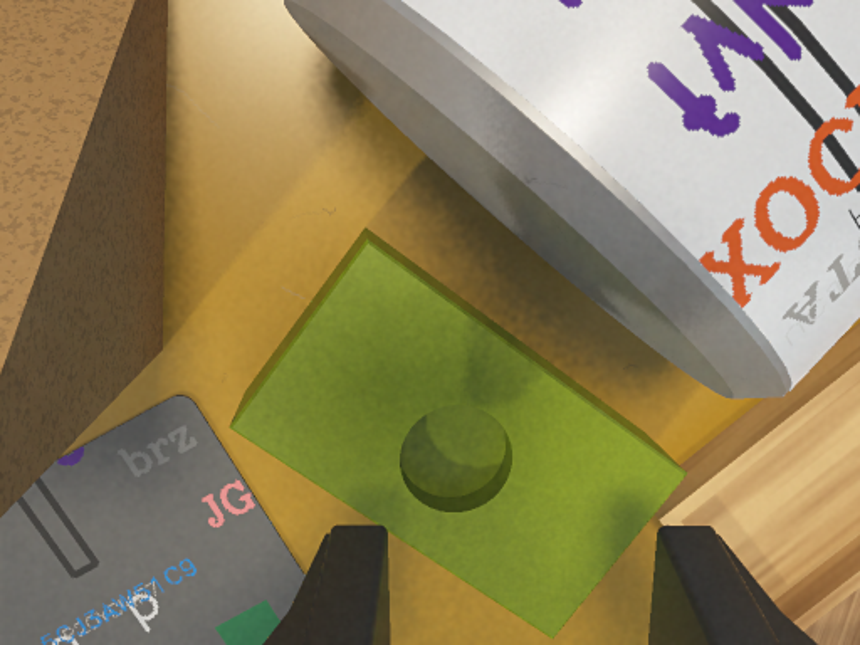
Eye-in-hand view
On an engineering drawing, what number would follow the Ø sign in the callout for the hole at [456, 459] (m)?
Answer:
0.02
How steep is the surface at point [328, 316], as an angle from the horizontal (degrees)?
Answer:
1
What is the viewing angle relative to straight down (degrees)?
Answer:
13
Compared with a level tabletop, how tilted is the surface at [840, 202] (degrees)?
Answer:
25
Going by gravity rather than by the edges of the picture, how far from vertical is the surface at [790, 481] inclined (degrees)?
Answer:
90
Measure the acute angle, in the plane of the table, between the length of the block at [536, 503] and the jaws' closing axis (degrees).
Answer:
37
